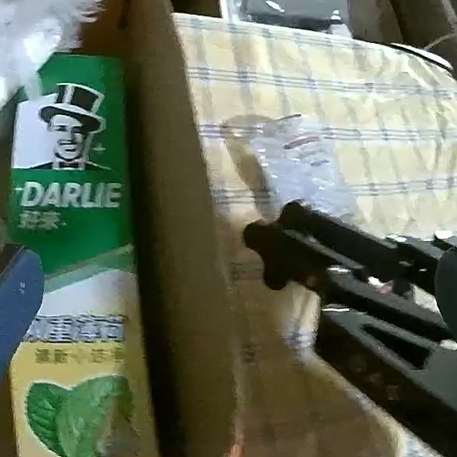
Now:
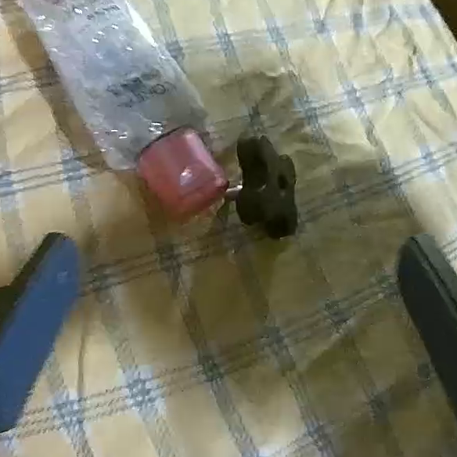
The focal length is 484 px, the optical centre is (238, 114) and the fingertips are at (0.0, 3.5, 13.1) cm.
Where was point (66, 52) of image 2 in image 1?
[286, 184]
